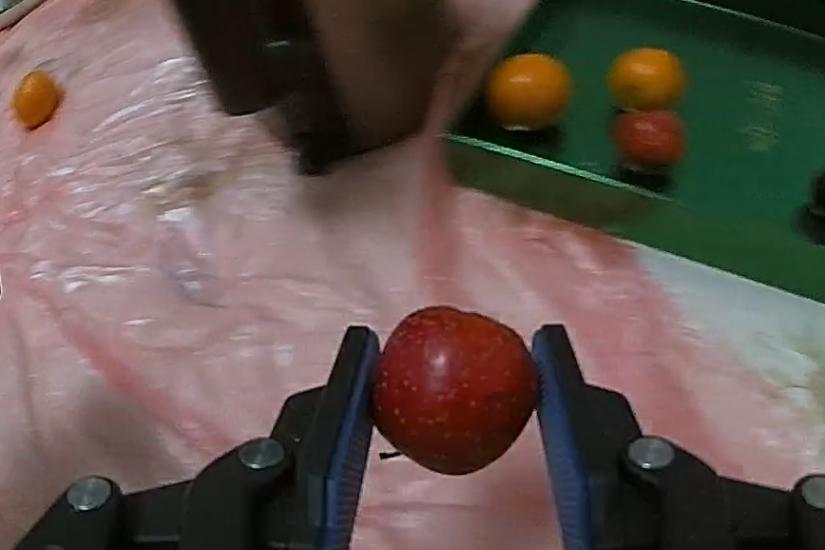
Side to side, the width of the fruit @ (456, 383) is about 0.03 meters.
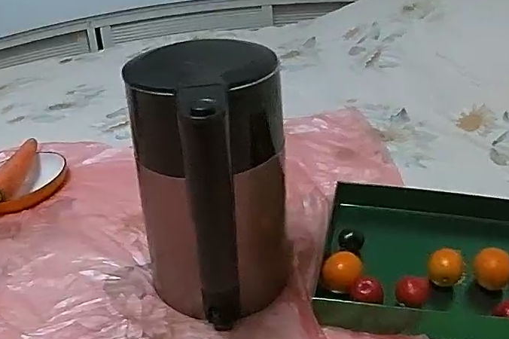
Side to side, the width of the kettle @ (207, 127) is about 0.12 meters.
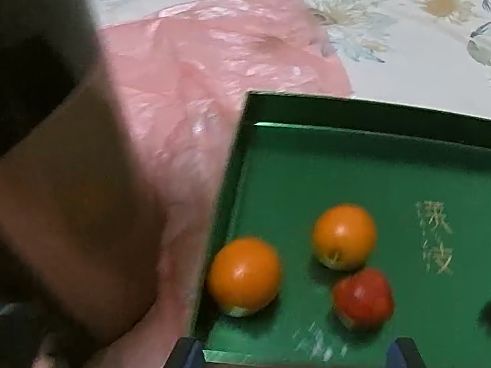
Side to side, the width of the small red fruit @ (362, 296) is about 0.03 meters.
